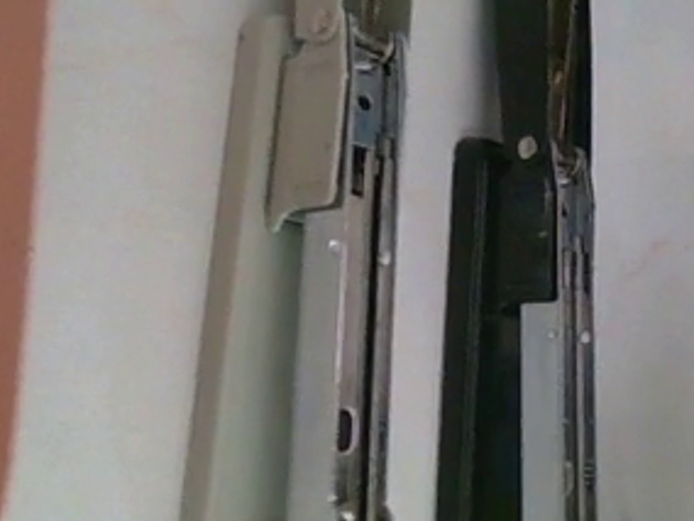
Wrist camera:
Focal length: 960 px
The segment joining the surface at (25, 502) and the surface at (3, 236) has a length of 6.2 centimeters.
The segment joining the surface at (62, 380) and the surface at (147, 121) has a length of 5.6 centimeters.
The segment joining the surface at (609, 135) and the surface at (338, 343) has a length of 16.2 centimeters.
The surface at (25, 502) has a depth from the camera of 18.8 centimeters.
Between the surface at (62, 380) and the surface at (3, 236), the one more in the foreground is the surface at (3, 236).
